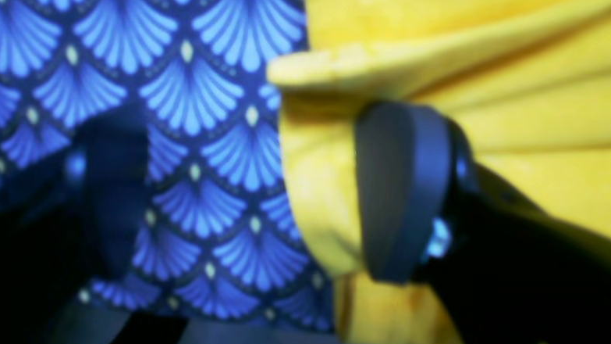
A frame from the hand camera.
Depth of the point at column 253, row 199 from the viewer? 14.0 centimetres.
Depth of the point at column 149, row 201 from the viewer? 14.5 centimetres.
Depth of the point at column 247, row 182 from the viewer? 13.7 centimetres.
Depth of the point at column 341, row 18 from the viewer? 11.0 centimetres.
